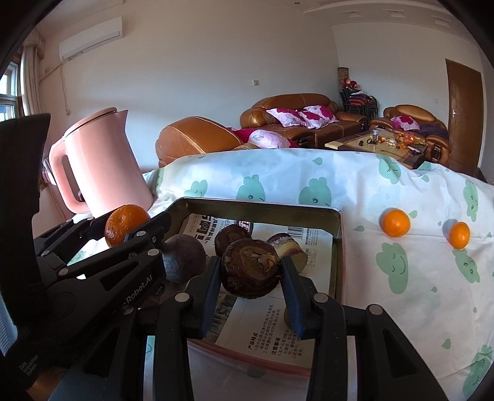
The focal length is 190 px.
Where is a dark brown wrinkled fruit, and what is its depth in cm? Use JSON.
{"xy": [251, 272], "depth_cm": 10.4}
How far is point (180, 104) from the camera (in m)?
1.907
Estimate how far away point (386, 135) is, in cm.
152.5
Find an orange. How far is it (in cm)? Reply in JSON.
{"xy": [127, 217], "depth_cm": 13.0}
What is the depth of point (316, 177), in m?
0.243
